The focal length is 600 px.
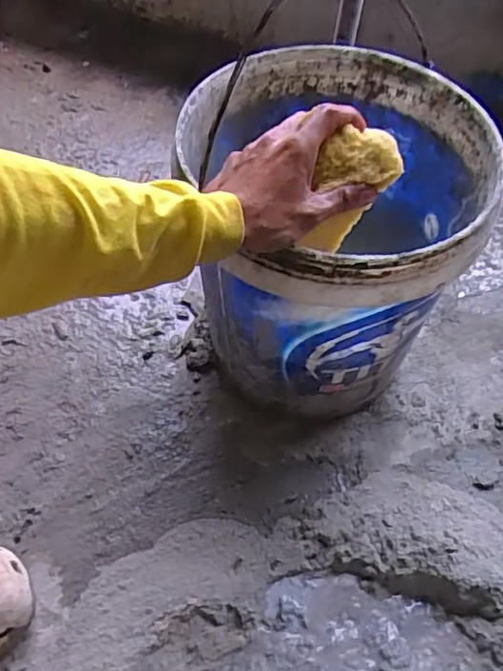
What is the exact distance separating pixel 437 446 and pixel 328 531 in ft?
0.610

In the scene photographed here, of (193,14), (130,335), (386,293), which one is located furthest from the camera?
(193,14)

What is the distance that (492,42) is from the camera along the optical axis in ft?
3.340

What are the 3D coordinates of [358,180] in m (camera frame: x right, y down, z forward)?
(0.085, -0.122, 0.476)

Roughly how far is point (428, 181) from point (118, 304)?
43.1 cm

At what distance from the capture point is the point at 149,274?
1.357 feet

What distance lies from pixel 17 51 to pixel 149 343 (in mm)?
662

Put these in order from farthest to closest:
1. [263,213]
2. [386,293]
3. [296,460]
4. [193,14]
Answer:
[193,14] > [296,460] > [386,293] > [263,213]

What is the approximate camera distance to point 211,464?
70.1 centimetres

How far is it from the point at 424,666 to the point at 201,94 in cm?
59.2

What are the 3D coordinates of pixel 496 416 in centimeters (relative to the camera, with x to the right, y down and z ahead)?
(30.7, 10.2, 75.2)

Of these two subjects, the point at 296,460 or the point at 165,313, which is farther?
the point at 165,313

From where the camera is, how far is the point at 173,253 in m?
0.410

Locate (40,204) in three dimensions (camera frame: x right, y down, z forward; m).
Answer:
(-0.119, -0.074, 0.339)

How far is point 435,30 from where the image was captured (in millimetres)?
1039

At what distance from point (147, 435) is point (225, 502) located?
0.124 meters

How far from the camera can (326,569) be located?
24.25 inches

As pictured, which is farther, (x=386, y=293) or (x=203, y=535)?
(x=203, y=535)

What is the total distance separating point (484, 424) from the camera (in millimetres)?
747

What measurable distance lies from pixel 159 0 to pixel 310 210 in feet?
3.045

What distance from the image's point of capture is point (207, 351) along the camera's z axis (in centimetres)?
77.7

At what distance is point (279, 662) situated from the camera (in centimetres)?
56.5

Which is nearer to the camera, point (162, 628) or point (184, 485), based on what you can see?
point (162, 628)
